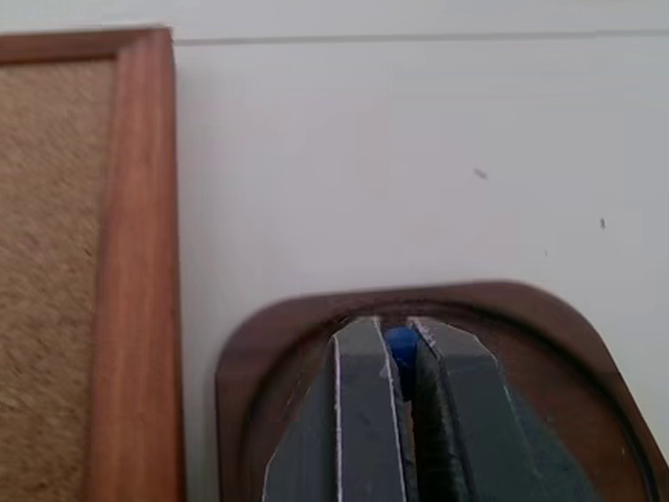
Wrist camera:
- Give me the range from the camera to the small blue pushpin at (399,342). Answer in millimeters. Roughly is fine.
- 90 mm.
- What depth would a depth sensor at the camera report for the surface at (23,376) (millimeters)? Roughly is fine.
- 126 mm.
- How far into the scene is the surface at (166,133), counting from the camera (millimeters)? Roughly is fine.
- 185 mm.
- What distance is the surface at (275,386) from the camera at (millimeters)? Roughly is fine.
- 135 mm.
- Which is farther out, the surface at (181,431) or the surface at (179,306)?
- The surface at (179,306).
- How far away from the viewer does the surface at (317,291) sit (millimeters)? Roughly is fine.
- 166 mm.
